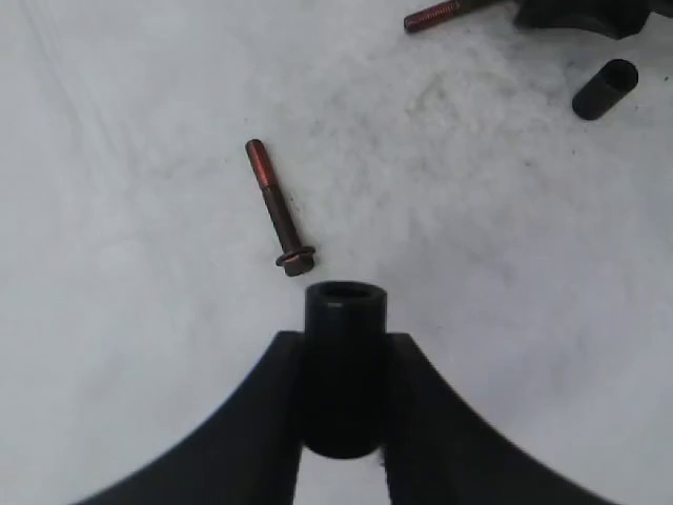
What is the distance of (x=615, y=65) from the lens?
0.25m

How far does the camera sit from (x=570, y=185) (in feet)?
0.89

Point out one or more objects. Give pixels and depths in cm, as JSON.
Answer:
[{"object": "black sleeve", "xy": [344, 367], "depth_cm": 10.3}, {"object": "loose sleeve", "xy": [606, 87], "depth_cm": 25.3}]

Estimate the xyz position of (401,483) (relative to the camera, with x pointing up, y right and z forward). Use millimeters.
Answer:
(-45, 11, 93)

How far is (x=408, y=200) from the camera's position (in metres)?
0.27

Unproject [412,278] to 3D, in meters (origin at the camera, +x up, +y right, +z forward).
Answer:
(-0.024, 0.038, 0.260)

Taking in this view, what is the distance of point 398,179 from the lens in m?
0.27

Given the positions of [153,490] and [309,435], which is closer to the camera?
[153,490]

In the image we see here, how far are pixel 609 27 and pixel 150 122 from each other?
0.23 meters

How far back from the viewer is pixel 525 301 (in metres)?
0.26

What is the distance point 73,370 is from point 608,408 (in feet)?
0.84

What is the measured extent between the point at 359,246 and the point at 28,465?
0.611ft

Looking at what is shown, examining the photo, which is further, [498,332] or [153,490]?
[498,332]

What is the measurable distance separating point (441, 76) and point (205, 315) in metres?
0.18

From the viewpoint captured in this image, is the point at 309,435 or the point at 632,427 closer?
the point at 309,435

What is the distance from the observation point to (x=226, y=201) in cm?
26.7

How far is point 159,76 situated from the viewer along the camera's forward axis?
0.926ft

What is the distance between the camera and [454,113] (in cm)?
27.9
